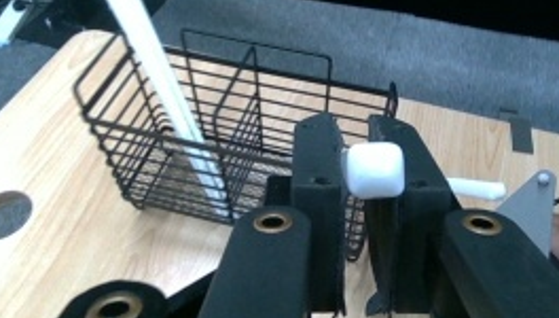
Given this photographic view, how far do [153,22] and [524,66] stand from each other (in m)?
1.245

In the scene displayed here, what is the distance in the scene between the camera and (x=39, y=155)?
46.5 centimetres

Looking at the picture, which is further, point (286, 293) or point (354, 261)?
point (354, 261)

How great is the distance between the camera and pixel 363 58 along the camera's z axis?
1461 millimetres

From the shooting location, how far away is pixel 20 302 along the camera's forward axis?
375mm

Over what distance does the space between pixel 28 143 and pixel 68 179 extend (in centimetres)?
6.9

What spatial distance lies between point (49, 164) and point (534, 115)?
1.267m

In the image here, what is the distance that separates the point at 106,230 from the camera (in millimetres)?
411

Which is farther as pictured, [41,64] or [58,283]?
[41,64]

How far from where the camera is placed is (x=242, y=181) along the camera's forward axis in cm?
42.1

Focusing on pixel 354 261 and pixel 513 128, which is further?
pixel 513 128

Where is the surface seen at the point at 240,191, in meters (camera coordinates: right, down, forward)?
(-0.034, 0.030, 0.421)

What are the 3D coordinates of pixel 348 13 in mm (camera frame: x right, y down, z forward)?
(244, -509, 1599)

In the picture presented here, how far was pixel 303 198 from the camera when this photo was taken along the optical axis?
8.4 centimetres

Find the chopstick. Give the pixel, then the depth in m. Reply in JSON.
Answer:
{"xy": [373, 168], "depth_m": 0.086}

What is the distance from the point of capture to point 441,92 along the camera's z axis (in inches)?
53.03

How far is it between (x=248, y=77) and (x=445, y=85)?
1.004m

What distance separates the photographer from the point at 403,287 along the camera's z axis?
90mm
